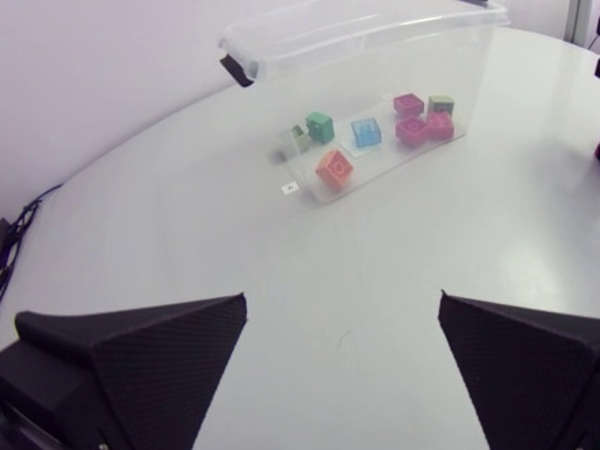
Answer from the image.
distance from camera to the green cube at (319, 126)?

0.257 metres.

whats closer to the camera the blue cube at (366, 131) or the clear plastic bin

The clear plastic bin.

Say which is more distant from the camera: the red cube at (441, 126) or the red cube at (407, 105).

The red cube at (441, 126).

